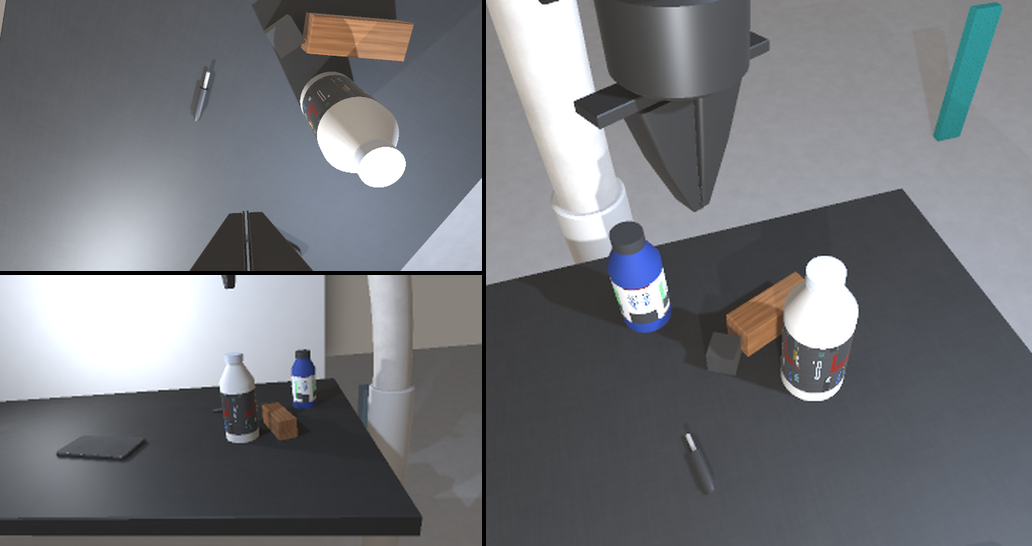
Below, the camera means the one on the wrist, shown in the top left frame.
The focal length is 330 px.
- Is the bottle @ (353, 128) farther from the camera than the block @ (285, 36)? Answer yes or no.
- no
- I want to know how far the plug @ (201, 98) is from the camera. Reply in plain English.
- The plug @ (201, 98) is at a depth of 33.9 centimeters.
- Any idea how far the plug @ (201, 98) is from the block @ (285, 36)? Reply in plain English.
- Measured point to point, the plug @ (201, 98) and the block @ (285, 36) are 10.5 centimeters apart.
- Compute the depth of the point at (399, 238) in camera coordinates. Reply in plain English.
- The camera is separated from the point at (399, 238) by 42.2 centimeters.
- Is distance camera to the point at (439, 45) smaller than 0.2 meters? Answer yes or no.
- no
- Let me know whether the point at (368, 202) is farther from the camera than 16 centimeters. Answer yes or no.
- yes
